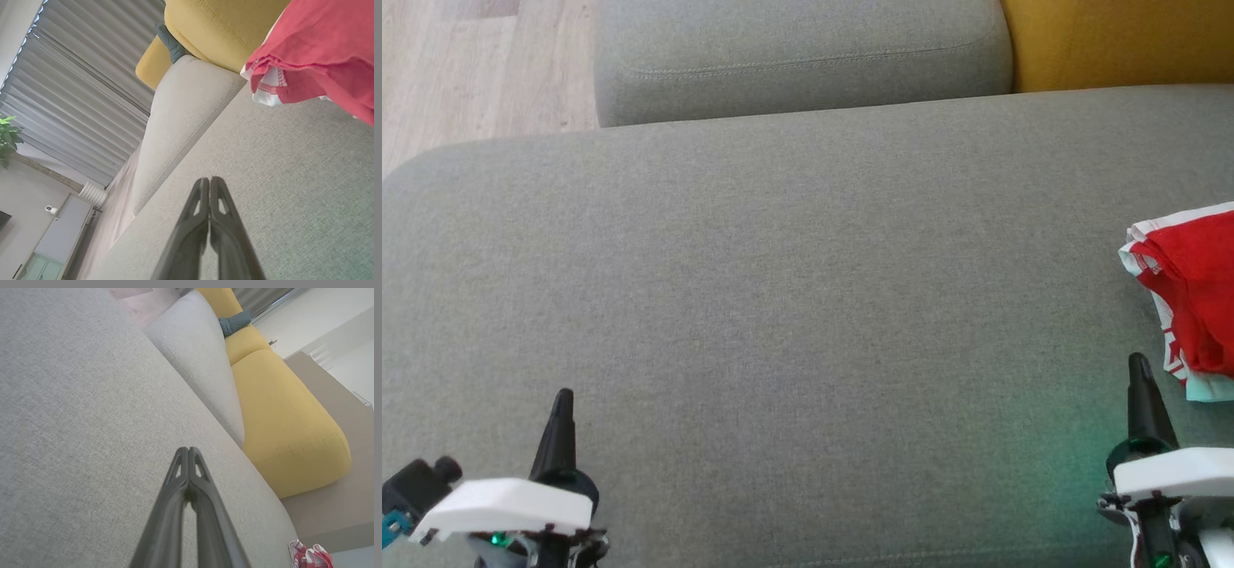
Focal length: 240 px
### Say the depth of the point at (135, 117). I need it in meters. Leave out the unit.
4.020

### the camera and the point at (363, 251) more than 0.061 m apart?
Yes.

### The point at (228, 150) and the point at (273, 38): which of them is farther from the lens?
point at (228, 150)

